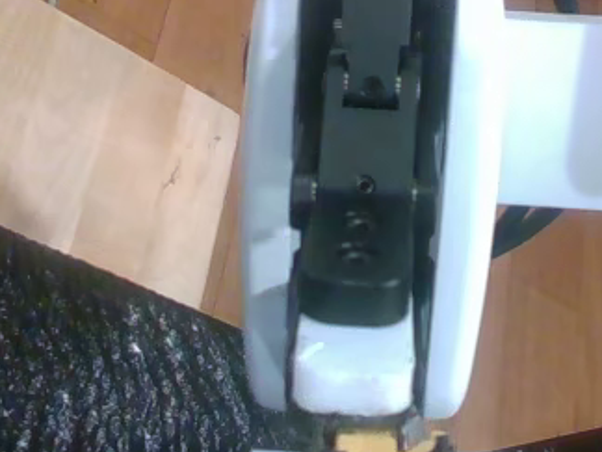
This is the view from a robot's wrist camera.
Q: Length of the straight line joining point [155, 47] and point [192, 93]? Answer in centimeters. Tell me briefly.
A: Point [192, 93] lies at a distance from point [155, 47] of about 110.4 cm.
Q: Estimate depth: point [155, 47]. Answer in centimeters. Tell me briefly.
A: From where the picture was taken, point [155, 47] is about 181.9 cm away.
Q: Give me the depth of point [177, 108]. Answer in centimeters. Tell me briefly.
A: Point [177, 108] lies at roughly 73.3 cm from the camera.
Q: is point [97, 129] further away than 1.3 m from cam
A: No.
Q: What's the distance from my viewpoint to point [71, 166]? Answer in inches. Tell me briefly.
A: The z-distance from the camera to point [71, 166] is 26.5 in.
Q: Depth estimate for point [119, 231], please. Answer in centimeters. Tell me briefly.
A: Point [119, 231] has a depth from the camera of 67.8 cm.
